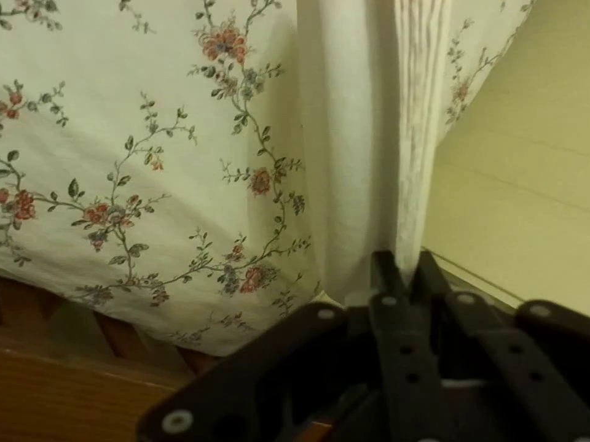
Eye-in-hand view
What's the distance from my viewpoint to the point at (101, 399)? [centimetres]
30.6 centimetres, roughly.
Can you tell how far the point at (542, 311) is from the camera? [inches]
Depth: 4.5 inches.
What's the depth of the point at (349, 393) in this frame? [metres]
Maybe 0.125 metres.
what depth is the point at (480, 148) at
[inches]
I'd estimate 25.8 inches.
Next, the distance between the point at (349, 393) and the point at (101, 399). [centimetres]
Close to 24.1 centimetres.
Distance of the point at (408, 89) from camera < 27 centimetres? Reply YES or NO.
YES
